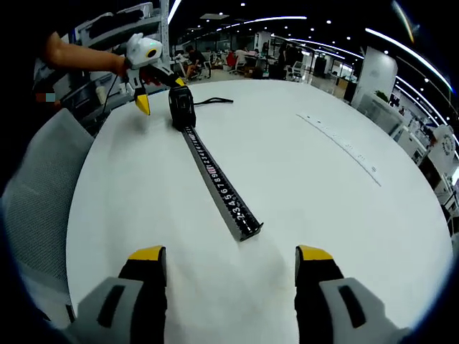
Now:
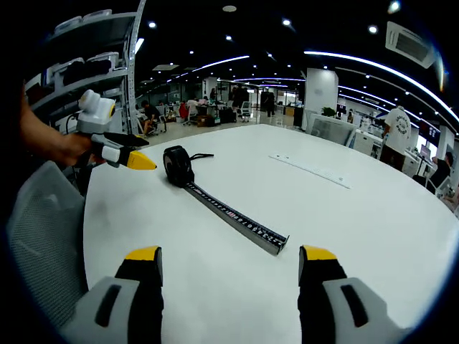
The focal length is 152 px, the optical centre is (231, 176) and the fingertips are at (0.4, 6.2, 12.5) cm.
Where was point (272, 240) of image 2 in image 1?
[241, 220]
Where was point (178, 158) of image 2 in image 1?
[178, 97]
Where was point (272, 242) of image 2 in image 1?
[239, 223]
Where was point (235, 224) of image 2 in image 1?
[210, 185]
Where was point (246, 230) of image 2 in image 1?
[217, 196]
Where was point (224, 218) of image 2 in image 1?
[203, 174]
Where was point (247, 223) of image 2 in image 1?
[224, 186]
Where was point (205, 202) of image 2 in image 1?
[193, 150]
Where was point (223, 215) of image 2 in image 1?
[203, 169]
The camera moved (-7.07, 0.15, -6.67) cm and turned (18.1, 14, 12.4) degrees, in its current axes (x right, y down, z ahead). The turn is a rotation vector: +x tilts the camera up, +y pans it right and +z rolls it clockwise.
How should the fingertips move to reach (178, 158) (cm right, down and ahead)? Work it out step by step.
In image 1: (178, 97)
Lens distortion: too large to triangulate
Depth ~ 32.5 cm
Right of the camera ~ -11.8 cm
Down from the camera ~ -4.2 cm
From the fingertips = (right, down, depth) - fingertips = (-11.8, -4.2, 32.5) - (0.4, 6.2, 12.5) = (-12.2, -10.4, 20.0) cm
Between the fingers? no
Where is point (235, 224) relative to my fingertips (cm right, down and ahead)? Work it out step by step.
In image 1: (210, 185)
Lens distortion: small
Without the rotation = (210, 185) rotated by (-18.1, -14, -12.4) degrees = (175, 248)
Disparity in x = 175 - 235 = -60 px
Pixels from centre = 175 - 231 = -56 px
Depth = (focal length * move right - pixels from centre * move ahead) / disparity = (152 * (-7.07) - (-56) * (-6.67)) / (-60) = (-1074.64 - 373.52) / (-60) = -1448.16 / (-60) = 24.1 cm
Right of the camera ~ 0.6 cm
Down from the camera ~ 7.8 cm
From the fingertips = (right, down, depth) - fingertips = (0.6, 7.8, 24.1) - (0.4, 6.2, 12.5) = (0.2, 1.6, 11.6) cm
Between the fingers? no
